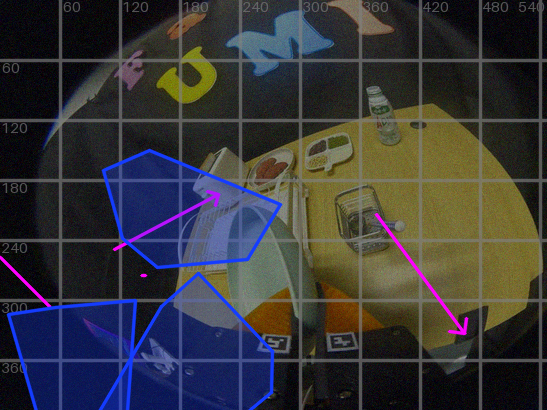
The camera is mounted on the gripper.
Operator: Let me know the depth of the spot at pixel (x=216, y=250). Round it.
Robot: I'd estimate 59 cm.
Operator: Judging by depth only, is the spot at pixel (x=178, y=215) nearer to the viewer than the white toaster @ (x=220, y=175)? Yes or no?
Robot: no
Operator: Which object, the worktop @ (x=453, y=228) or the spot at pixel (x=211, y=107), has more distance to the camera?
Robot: The spot at pixel (x=211, y=107) is further.
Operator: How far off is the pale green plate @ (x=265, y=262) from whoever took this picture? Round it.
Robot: Its depth is about 22 cm.
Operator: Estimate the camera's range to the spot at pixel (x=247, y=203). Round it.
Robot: It's roughly 65 cm from the lens.
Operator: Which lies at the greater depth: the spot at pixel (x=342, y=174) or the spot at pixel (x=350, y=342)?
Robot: I'd go with the spot at pixel (x=342, y=174).
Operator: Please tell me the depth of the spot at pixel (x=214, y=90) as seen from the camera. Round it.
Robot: The depth is 64 cm.
